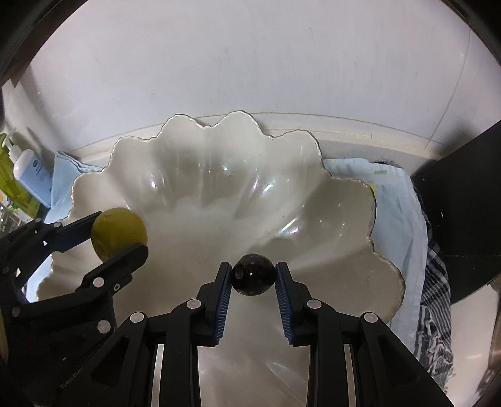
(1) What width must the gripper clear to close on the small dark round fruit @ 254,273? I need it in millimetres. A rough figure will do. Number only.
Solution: 27
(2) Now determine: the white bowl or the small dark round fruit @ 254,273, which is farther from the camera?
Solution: white bowl
